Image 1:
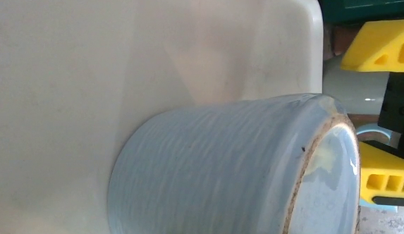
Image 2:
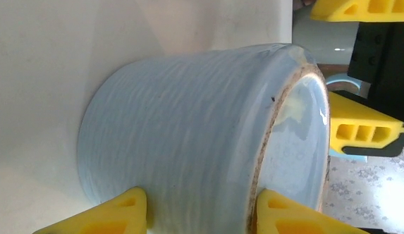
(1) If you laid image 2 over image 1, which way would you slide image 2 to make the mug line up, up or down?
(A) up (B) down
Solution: (B)
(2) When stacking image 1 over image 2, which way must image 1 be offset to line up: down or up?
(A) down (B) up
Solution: (B)
